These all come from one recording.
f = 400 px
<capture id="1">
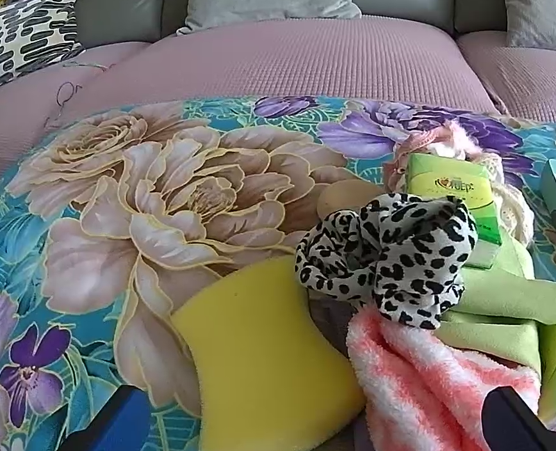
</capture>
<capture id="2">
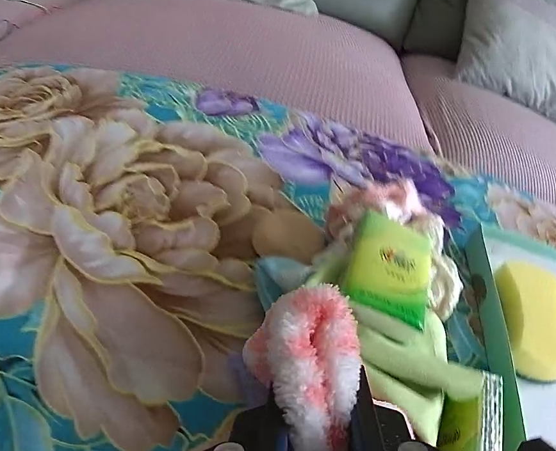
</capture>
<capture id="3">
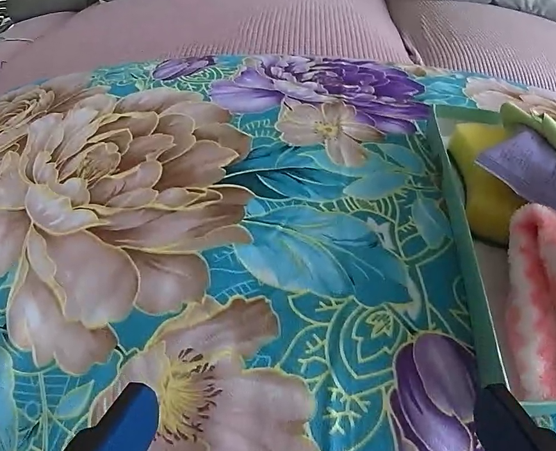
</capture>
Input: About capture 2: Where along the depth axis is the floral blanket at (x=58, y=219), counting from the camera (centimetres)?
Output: roughly 24.9 centimetres
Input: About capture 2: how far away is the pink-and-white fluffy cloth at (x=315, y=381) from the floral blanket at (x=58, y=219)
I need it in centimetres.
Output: roughly 23.2 centimetres
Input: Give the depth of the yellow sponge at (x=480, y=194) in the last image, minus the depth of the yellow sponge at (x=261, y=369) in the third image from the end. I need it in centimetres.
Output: 4.9 centimetres
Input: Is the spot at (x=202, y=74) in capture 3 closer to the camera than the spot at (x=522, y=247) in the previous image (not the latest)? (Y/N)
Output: N
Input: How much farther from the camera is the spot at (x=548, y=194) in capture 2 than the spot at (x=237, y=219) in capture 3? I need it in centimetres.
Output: 24.3 centimetres
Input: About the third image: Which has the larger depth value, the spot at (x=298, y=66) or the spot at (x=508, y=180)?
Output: the spot at (x=298, y=66)
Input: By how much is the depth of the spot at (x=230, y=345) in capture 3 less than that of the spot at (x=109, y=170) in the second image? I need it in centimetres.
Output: 10.2 centimetres
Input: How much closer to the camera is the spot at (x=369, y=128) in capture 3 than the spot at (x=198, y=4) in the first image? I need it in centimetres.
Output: 49.5 centimetres
